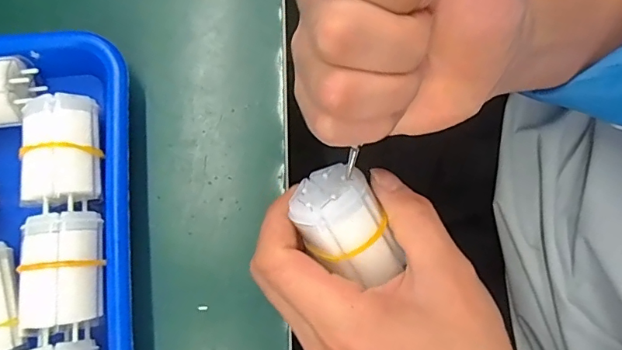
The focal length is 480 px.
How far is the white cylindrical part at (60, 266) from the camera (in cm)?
24.7
